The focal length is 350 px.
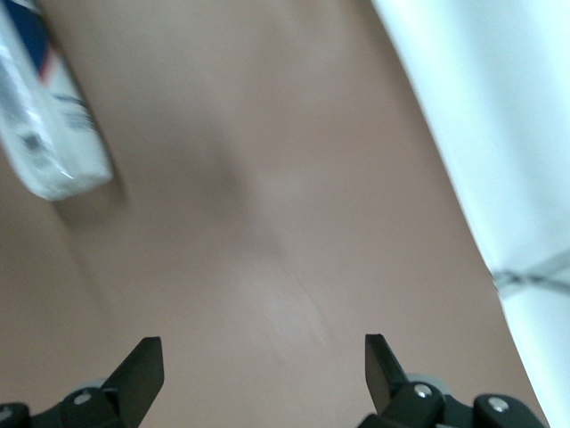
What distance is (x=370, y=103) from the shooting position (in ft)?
1.350

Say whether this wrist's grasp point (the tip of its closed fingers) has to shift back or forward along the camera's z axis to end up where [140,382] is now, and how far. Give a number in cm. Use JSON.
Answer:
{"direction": "back", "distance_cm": 3.7}

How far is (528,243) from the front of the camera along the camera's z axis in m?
0.424

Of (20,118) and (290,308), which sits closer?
(20,118)

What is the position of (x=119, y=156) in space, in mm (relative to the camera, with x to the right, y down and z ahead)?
(-180, -63, 369)

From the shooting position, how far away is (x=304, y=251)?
1.295 ft

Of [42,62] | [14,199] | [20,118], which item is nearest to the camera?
[20,118]

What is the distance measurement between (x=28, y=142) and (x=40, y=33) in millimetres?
123

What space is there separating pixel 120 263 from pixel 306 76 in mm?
295

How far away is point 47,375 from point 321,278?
0.306 meters

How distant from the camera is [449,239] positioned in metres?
0.422

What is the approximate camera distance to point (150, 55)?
37.5 centimetres

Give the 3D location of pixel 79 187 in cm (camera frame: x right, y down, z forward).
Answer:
(-20.6, -2.7, 33.9)

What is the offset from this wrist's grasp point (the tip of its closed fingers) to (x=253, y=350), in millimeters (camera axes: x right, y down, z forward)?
(-27, 91, 220)

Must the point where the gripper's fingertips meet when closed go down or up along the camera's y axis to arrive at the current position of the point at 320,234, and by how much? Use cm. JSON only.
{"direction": "up", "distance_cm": 3.8}

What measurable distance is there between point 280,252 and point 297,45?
0.242 metres

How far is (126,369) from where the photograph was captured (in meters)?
0.121

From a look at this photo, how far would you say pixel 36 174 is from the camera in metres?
0.303

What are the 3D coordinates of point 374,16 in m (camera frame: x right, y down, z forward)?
(0.106, -0.241, 0.415)

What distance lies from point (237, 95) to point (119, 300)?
0.846ft

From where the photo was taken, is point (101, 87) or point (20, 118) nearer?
point (20, 118)

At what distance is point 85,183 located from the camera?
0.341 metres

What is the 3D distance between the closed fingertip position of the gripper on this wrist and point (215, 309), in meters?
0.230

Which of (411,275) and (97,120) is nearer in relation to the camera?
(97,120)

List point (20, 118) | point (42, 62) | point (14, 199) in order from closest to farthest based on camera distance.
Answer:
point (20, 118)
point (42, 62)
point (14, 199)

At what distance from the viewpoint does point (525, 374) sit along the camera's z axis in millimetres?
432

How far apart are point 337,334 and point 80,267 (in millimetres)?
291
